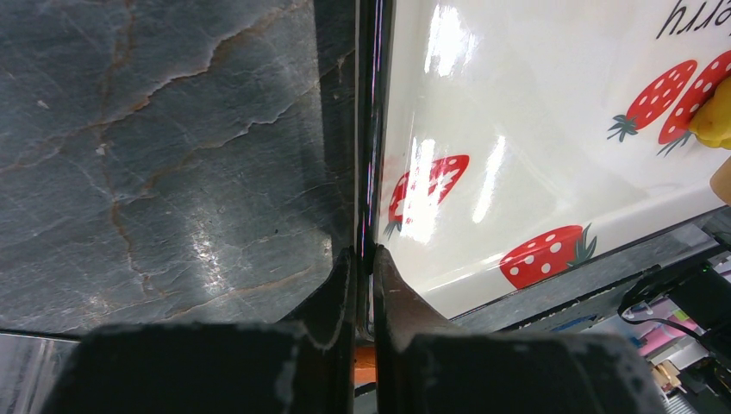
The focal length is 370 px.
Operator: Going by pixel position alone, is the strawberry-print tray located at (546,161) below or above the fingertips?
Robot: above
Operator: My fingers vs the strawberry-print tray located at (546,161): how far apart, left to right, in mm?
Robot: right by 83 millimetres
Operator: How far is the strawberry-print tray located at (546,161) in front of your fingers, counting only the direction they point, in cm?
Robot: about 4 centimetres
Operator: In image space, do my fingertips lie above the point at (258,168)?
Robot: no
